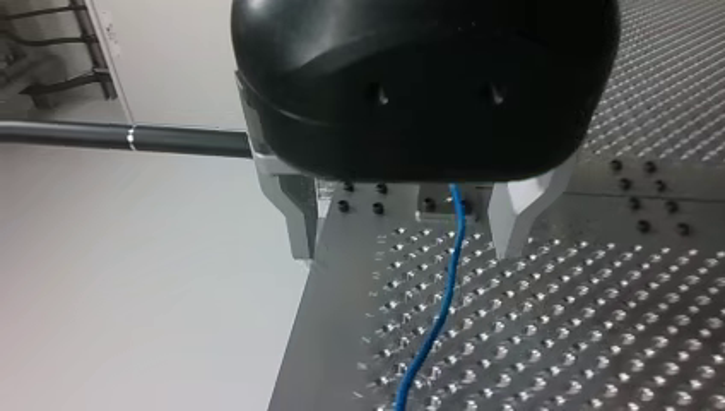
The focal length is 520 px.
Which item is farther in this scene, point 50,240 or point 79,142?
point 50,240

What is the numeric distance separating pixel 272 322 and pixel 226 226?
40.4 centimetres

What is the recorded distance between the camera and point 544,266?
38.4cm

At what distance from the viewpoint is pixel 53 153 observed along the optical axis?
1741 mm

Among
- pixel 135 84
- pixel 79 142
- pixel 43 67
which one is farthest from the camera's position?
pixel 43 67

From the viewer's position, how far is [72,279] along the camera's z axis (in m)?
1.25

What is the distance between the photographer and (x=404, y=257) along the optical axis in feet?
1.29

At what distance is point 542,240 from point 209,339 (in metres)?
0.87

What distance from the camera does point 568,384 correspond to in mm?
306

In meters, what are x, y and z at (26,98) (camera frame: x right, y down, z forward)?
(-1.259, -0.453, 1.915)

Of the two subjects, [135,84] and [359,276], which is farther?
[135,84]

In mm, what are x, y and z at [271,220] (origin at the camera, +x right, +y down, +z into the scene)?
(-272, -5, 1450)

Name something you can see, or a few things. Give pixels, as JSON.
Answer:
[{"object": "cable", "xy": [443, 309]}]

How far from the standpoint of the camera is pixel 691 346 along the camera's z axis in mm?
329

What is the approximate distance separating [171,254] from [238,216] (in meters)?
0.21

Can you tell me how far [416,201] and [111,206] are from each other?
1.32 meters

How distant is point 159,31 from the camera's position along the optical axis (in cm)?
163.1

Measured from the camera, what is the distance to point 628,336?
0.33 metres
